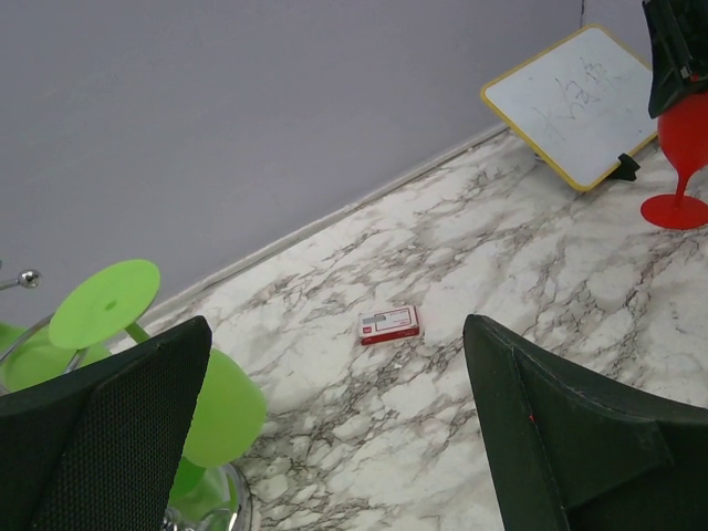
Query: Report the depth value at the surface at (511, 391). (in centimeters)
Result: About 10.6 centimeters.
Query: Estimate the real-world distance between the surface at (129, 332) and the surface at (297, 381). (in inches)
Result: About 9.5 inches.
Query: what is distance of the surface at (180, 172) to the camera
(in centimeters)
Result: About 60.4 centimeters.
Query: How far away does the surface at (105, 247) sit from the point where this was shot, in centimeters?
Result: About 60.5 centimeters.
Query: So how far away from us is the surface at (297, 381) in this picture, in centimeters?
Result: About 49.7 centimeters.
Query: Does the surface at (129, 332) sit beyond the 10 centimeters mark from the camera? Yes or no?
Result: Yes.
